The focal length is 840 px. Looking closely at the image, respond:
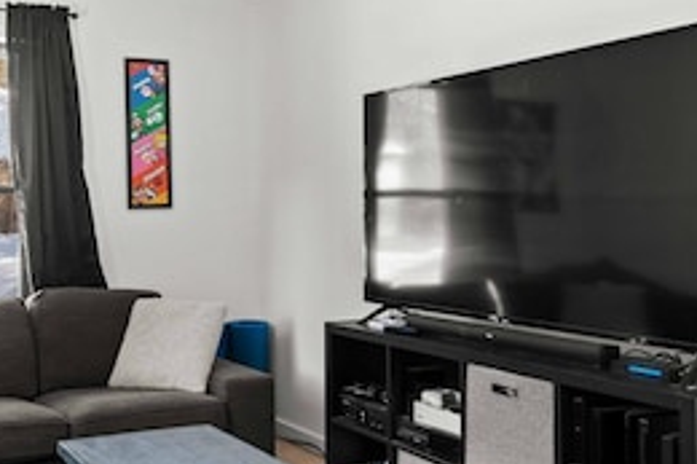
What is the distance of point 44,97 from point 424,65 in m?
1.86

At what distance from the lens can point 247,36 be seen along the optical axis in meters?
4.90

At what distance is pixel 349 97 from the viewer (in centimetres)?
423

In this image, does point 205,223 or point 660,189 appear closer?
point 660,189

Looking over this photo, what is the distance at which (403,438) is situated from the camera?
3194 mm

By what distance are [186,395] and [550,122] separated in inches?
73.6

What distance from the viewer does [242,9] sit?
4.87 m

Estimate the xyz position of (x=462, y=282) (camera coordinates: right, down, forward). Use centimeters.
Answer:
(38, 18, 318)

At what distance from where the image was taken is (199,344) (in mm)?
3848

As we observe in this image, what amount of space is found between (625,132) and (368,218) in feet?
3.95

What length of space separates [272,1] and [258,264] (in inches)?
59.4

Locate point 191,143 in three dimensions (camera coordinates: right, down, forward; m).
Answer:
(-0.89, -0.50, 4.69)

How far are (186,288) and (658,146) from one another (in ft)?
9.08

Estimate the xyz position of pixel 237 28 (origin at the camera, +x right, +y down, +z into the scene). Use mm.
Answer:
(-657, -1191, 4856)

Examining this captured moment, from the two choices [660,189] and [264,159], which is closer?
[660,189]

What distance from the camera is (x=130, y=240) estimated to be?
14.6ft

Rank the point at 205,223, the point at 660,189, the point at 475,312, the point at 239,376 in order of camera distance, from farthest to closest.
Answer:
the point at 205,223
the point at 239,376
the point at 475,312
the point at 660,189

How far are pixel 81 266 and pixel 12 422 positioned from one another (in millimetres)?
1169

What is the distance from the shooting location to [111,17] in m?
4.36

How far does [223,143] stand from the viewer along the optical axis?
483 centimetres

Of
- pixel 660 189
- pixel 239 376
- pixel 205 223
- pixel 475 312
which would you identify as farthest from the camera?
pixel 205 223

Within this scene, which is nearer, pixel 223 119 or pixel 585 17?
pixel 585 17

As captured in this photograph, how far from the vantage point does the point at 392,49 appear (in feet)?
13.0
